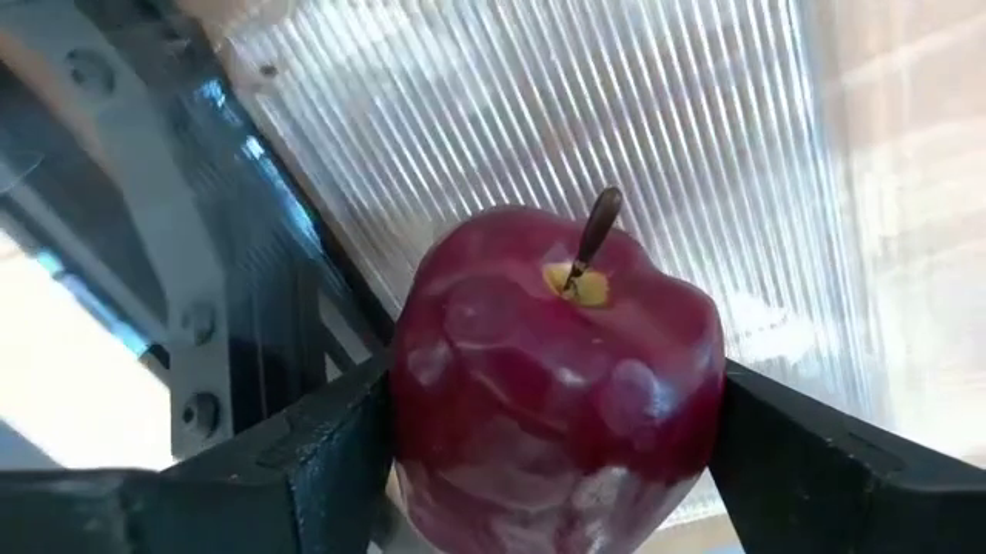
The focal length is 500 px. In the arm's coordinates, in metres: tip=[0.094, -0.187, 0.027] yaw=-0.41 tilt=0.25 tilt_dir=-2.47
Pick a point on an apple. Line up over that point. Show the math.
Apple: at (556, 383)
Where the gripper would land: (543, 369)
Error right in the picture: about 0.002 m
Error up in the picture: about 0.023 m (measured parallel to the ground, though from here the point appears below the landing spot)
Picture right, in the arm's axes = (cos(yaw), sin(yaw)) = (cos(-0.41), sin(-0.41)) = (0.917, -0.399)
Picture up, in the arm's axes = (-sin(yaw), cos(yaw)) = (0.399, 0.917)
Move = error right * picture right + error up * picture up = 0.002 * (0.917, -0.399) + 0.023 * (0.399, 0.917) = (0.011, 0.020) m
New position = tip + move = (0.094, -0.187) + (0.011, 0.020) = (0.105, -0.167) m
Distance to move = sqrt(0.011^2 + 0.020^2) = 0.023 m
Lined up to begin with (within 0.02 m)? 0.023 >= 0.02, so no
